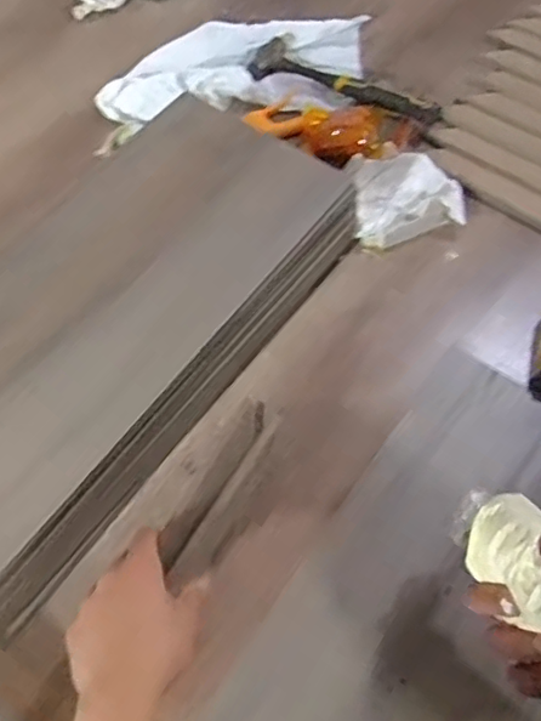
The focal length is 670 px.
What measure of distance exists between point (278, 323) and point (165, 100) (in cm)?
37.5

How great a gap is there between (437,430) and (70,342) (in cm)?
38.2

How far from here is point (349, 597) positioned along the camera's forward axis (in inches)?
26.35

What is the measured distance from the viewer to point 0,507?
64.0cm

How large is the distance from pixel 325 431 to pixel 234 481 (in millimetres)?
136

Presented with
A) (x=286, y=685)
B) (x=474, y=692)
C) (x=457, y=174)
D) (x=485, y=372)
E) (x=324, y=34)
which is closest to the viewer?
(x=474, y=692)

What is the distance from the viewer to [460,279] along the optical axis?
783 mm

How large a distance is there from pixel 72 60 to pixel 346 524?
780 millimetres

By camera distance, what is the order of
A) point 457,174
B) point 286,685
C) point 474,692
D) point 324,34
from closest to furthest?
point 474,692 → point 286,685 → point 457,174 → point 324,34

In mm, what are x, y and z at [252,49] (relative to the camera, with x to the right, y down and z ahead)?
(-26, -459, 947)

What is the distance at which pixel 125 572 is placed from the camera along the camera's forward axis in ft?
1.73

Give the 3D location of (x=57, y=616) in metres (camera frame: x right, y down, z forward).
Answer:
(-0.195, 0.231, 0.641)

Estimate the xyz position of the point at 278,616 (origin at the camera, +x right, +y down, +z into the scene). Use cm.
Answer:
(0.7, 23.9, 67.1)

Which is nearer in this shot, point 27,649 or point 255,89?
point 27,649

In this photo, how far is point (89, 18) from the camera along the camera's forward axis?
0.99 m

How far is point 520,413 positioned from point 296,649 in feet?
1.05

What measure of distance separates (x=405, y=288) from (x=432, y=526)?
0.883 feet

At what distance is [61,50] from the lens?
97.5 cm

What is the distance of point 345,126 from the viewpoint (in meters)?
0.84

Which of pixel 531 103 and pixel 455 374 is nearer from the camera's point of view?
pixel 455 374

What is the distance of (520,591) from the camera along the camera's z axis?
45.0 centimetres

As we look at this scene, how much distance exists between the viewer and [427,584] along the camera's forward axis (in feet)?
2.05

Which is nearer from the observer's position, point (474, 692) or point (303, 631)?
point (474, 692)
